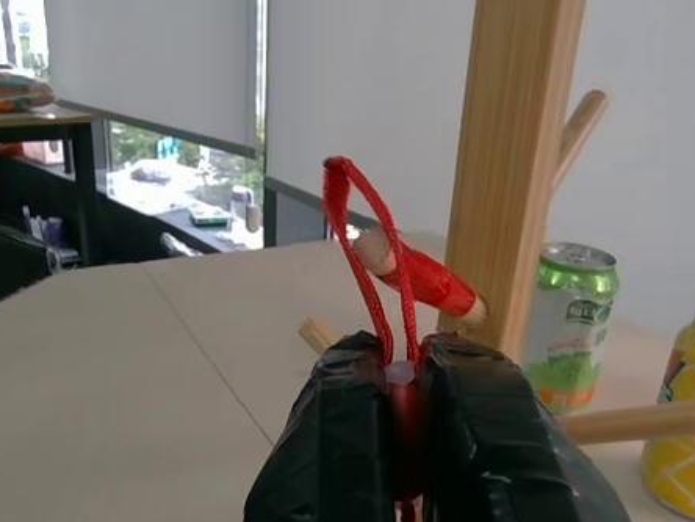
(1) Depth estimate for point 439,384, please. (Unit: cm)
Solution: Around 7.7cm.
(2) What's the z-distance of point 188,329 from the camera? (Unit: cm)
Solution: 51.6cm, roughly.
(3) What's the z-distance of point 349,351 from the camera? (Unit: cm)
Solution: Close to 8.9cm.
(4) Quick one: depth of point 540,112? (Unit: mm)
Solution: Roughly 153mm from the viewpoint.
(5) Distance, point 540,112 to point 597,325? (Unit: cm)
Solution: approx 29.0cm
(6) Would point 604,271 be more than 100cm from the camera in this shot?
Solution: no
